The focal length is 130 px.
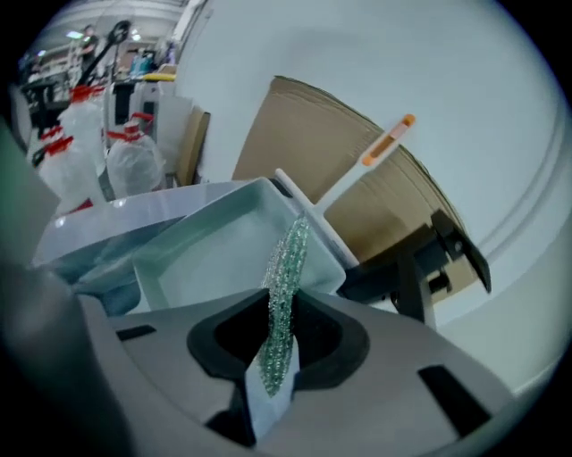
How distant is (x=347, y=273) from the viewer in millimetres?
196

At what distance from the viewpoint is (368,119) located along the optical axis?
179 mm

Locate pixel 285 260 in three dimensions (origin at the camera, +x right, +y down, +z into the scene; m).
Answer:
(0.001, 0.027, 0.097)

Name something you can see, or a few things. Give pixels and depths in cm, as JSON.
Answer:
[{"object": "brown cardboard sheet", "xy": [332, 170], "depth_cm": 24.2}, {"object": "glittery green scrubber", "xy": [288, 259], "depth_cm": 9.7}]

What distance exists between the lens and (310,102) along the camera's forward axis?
226 millimetres

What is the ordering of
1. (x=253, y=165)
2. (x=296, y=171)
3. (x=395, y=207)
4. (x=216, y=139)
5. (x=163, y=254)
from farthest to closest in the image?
(x=216, y=139) → (x=253, y=165) → (x=296, y=171) → (x=395, y=207) → (x=163, y=254)

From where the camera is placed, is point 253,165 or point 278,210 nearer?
point 278,210

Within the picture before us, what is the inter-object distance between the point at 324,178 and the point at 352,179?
73 mm

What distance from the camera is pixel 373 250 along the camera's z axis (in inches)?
8.77

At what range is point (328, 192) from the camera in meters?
0.21

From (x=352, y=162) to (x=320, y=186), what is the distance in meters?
0.08

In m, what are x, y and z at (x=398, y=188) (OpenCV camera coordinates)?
(0.184, -0.056, 0.177)

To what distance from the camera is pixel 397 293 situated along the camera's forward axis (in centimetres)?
13.6

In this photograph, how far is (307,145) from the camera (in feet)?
0.85

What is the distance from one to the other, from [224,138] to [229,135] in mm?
37

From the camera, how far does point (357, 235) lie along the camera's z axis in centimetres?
23.7

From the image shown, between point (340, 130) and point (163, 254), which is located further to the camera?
point (340, 130)

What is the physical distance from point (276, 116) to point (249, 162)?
157mm
